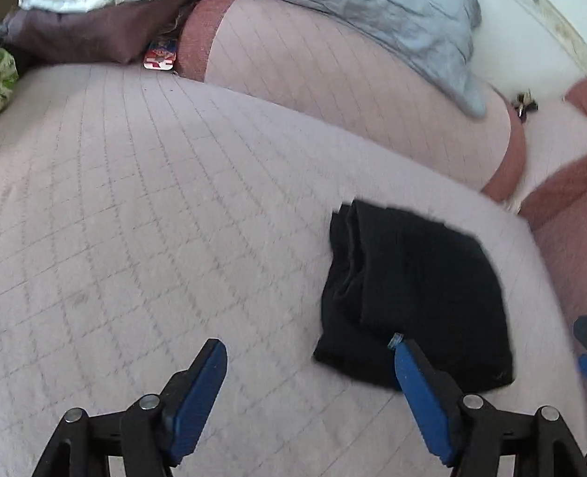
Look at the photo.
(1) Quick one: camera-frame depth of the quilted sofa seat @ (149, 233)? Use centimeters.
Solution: 23.5 centimeters.
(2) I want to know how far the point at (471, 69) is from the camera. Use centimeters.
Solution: 59.9 centimeters.
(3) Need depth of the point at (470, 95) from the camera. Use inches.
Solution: 16.4 inches.
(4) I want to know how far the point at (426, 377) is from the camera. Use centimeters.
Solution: 7.6 centimeters.
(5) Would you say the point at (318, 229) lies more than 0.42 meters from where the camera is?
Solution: No.
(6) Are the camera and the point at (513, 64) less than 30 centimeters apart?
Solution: No.
